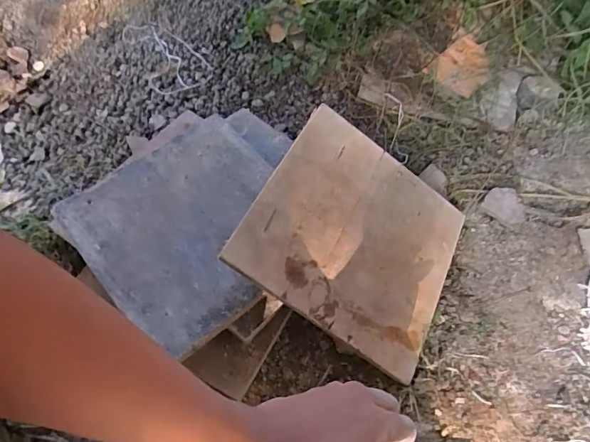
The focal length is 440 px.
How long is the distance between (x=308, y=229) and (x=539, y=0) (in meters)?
0.58

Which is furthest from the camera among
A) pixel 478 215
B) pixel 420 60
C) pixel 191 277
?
pixel 420 60

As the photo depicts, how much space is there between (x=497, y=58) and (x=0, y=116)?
2.623 feet

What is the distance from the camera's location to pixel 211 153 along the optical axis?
57.4cm

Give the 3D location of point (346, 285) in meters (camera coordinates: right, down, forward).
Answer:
(0.058, 0.072, 0.488)

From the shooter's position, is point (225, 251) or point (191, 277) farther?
point (191, 277)

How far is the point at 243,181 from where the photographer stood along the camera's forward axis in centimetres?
55.3

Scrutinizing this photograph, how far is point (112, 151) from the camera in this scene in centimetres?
64.9

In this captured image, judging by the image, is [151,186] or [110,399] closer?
[110,399]

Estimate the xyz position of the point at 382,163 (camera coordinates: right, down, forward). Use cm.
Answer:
(11.1, -7.3, 55.4)

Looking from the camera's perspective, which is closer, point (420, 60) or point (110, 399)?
point (110, 399)

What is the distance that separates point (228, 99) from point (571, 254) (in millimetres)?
541

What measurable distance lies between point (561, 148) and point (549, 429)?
410 millimetres

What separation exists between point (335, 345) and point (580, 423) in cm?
27.3

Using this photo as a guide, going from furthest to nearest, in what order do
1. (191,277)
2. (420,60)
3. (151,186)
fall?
(420,60) → (151,186) → (191,277)

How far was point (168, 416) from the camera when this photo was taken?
250 millimetres

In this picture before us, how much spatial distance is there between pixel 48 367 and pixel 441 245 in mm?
461

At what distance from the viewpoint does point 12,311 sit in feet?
0.68

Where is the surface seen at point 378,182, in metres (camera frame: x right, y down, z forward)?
(0.105, -0.048, 0.546)

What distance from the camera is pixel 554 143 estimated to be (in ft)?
2.20

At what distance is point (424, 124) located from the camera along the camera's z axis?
2.219ft

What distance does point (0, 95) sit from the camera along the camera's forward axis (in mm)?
715

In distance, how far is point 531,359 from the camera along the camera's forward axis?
51.2cm
